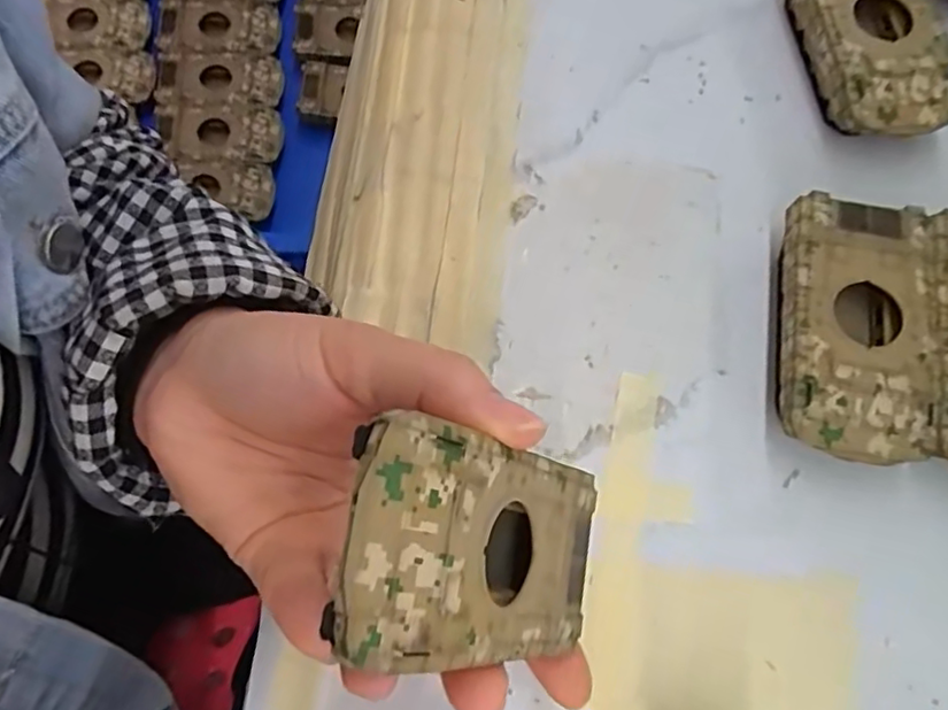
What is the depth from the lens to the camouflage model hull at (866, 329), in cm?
25.4
